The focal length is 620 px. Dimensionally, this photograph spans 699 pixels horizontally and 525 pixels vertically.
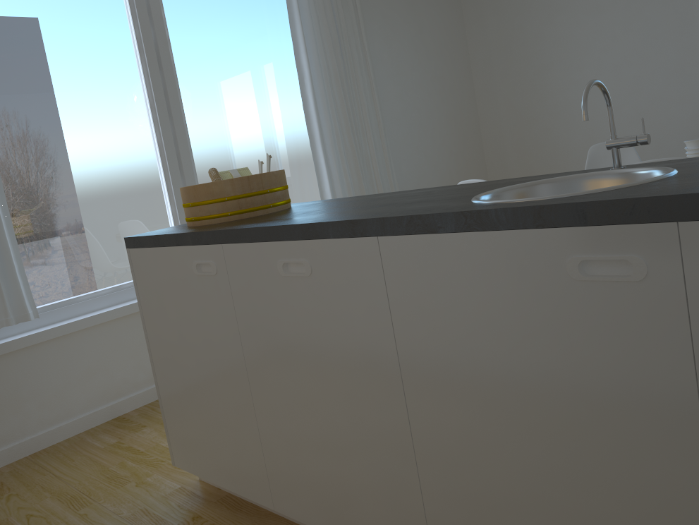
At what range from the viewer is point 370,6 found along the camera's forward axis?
181 inches

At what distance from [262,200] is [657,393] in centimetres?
139

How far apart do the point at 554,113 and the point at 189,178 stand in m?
3.13

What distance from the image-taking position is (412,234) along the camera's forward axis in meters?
1.28

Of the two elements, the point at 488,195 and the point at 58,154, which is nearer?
the point at 488,195

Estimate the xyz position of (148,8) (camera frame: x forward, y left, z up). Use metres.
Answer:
(3.43, 1.13, 1.43)

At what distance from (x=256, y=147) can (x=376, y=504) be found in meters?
2.83

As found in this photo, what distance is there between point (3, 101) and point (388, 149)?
8.49ft

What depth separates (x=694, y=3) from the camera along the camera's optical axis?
13.9 ft

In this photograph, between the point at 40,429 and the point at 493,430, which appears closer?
the point at 493,430

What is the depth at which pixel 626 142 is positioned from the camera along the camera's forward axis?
144cm

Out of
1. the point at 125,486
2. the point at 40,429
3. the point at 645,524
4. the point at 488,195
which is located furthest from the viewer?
the point at 40,429

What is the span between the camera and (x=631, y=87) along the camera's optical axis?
15.2ft

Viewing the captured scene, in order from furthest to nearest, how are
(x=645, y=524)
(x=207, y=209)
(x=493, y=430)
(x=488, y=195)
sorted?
(x=207, y=209) > (x=488, y=195) > (x=493, y=430) > (x=645, y=524)

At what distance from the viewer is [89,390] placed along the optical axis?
10.3ft

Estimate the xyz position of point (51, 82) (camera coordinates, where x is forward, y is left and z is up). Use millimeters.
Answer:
(3078, 1495, 904)

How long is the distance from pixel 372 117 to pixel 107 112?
1921 millimetres

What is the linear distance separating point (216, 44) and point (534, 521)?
131 inches

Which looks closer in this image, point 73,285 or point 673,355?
point 673,355

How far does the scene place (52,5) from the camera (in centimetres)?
307

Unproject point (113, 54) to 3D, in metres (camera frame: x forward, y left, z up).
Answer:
(3.30, 1.27, 1.12)

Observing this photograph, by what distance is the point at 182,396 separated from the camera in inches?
84.7

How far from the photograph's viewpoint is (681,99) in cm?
444
